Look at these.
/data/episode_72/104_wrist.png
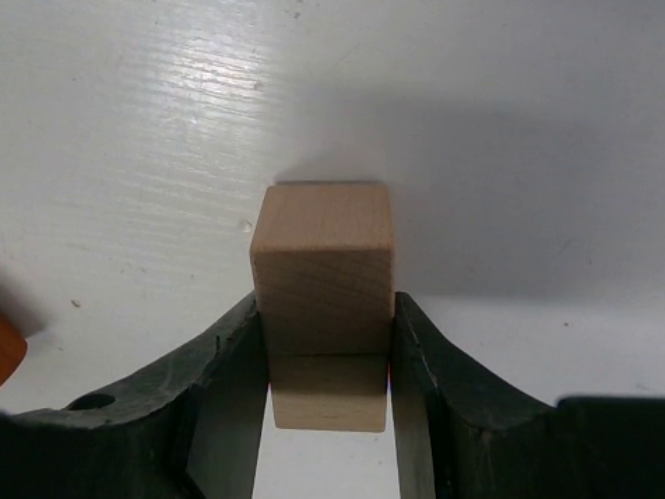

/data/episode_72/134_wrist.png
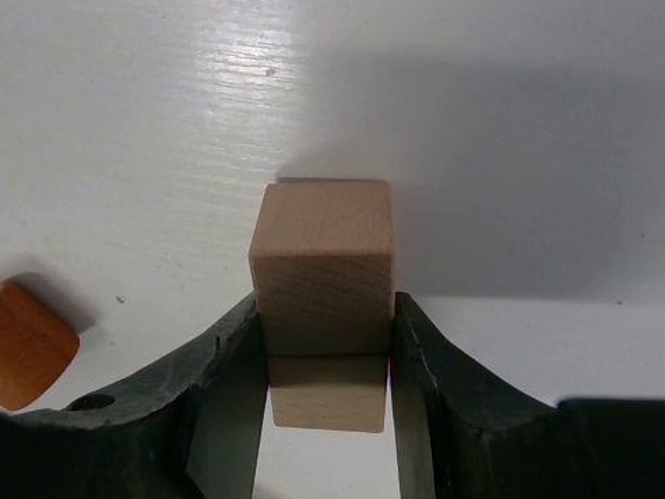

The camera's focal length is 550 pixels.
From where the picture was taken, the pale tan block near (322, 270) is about 11 cm away.
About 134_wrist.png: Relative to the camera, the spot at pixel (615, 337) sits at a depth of 15 cm.
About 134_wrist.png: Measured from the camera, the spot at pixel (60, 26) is 12 cm away.
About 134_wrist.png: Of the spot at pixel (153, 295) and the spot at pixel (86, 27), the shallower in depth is the spot at pixel (86, 27).
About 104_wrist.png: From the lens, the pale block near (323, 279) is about 12 cm away.
